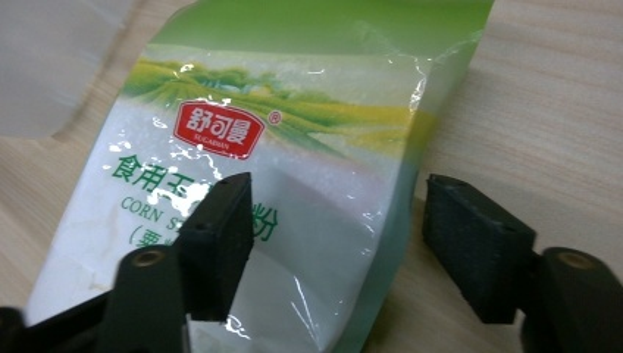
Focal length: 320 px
depth of the bag at x=294, y=169
(Unit: inches) 4.1 in.
Which of the spot at pixel x=44, y=287 or the spot at pixel x=16, y=108 is the shorter distance from the camera? The spot at pixel x=44, y=287.
So how far away from us is the spot at pixel x=84, y=46 in this picture in inches? 6.5 in.
depth of the spot at pixel x=227, y=275
(Unit: inches) 2.8 in.
Tell me if the spot at pixel x=232, y=69 is beyond 8 in from the camera. No.
